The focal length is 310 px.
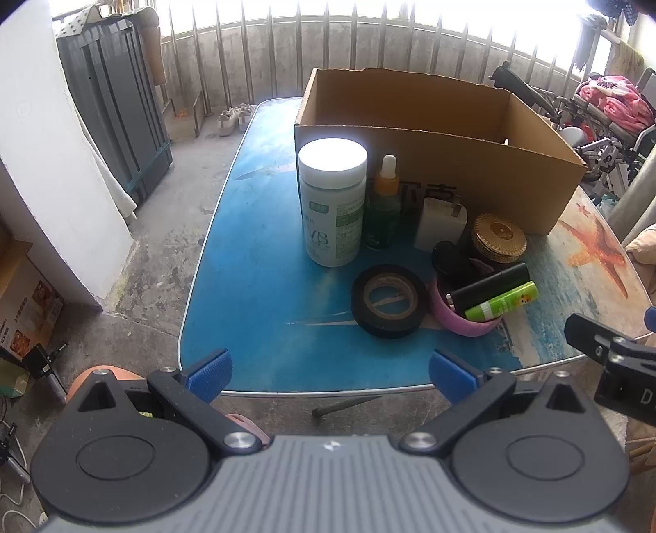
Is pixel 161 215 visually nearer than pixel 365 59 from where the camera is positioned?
Yes

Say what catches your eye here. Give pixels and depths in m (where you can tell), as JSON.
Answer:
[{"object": "table", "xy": [263, 312], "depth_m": 0.260}, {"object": "pink ring", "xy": [463, 320]}, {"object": "gold-lidded jar", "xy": [498, 238], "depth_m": 0.254}, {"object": "black tape roll", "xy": [388, 301], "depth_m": 0.259}, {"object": "green dropper bottle", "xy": [383, 205], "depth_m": 0.260}, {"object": "dark folded panel", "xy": [111, 107], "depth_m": 0.750}]

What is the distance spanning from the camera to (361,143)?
24.9 cm

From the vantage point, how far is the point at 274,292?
27.3cm

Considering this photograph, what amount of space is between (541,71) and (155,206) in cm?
222.6

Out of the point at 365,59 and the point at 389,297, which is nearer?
the point at 389,297

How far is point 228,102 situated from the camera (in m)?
1.651

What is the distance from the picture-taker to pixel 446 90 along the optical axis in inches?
14.76

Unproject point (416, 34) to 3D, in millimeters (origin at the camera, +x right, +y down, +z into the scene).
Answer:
(477, -1346, 1220)

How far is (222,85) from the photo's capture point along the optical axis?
5.098 ft

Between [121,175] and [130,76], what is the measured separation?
0.405 m

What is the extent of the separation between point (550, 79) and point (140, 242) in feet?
7.728

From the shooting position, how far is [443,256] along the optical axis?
0.797 feet

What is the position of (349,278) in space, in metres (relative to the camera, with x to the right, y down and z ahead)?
(0.019, -0.002, 0.283)

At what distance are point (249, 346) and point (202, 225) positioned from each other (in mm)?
923

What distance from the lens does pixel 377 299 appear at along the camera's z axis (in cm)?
26.1

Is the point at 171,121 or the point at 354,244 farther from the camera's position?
the point at 171,121

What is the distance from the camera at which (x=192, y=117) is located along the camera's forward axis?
1423 millimetres
